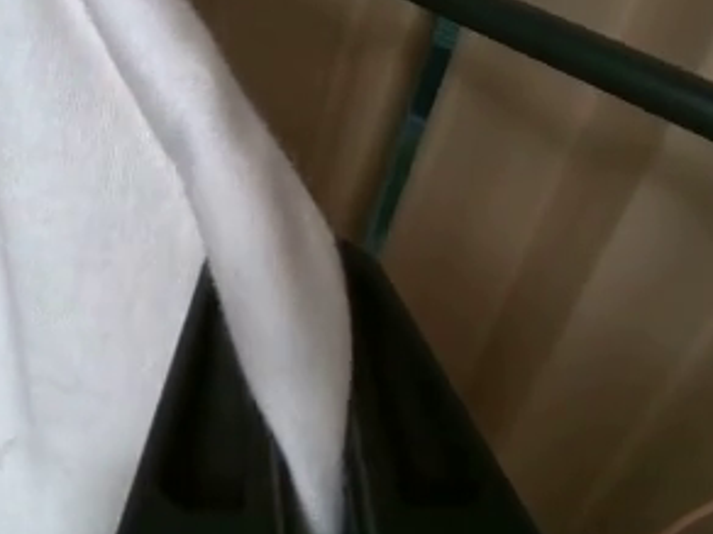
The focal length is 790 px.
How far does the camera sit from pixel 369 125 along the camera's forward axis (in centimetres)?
69.7

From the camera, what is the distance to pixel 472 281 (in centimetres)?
71.5

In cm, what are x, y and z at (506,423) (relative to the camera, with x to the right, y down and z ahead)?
(13.7, 14.7, 76.5)

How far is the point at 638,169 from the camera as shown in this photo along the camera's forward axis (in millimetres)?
596

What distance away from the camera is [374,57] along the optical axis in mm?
664

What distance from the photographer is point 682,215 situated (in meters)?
0.594

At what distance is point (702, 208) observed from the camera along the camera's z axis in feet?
1.917

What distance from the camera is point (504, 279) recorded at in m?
0.697

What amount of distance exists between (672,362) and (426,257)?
215mm

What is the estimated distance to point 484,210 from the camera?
2.230 feet

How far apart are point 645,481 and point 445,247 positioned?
260 mm

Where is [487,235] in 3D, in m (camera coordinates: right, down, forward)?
(0.106, -0.026, 0.688)

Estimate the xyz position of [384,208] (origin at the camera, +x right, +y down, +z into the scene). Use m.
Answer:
(0.023, -0.053, 0.740)

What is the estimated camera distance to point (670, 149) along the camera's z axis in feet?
1.898

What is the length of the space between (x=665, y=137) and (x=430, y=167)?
185mm

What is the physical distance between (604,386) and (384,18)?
0.352 meters

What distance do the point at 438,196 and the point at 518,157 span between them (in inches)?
3.25
